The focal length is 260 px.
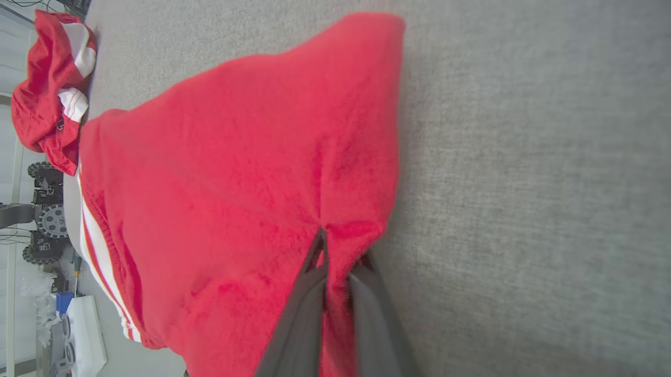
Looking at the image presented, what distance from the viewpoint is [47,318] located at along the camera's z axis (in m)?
1.224

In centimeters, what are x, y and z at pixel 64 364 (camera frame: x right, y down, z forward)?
(-121.1, 79.3, 107.9)

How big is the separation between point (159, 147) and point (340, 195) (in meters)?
0.096

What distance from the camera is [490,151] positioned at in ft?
0.229

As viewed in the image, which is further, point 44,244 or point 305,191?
point 44,244

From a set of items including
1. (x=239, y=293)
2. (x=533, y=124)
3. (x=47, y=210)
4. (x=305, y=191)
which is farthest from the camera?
(x=47, y=210)

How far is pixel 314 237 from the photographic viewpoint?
92 mm

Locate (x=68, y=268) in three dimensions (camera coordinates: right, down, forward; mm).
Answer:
(-1433, 436, 1337)

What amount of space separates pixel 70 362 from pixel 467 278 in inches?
67.65

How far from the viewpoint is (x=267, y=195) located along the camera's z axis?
0.323 feet

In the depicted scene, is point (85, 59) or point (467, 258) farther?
point (85, 59)

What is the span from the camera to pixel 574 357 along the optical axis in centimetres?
6.1

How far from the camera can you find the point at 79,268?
1274 millimetres

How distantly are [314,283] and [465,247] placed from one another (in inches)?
1.72

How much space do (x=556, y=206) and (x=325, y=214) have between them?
6.1cm

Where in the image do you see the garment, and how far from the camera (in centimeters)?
(236, 184), 10.4 centimeters

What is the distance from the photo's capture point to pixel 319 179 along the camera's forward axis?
8.5cm

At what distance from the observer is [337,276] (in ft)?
0.239
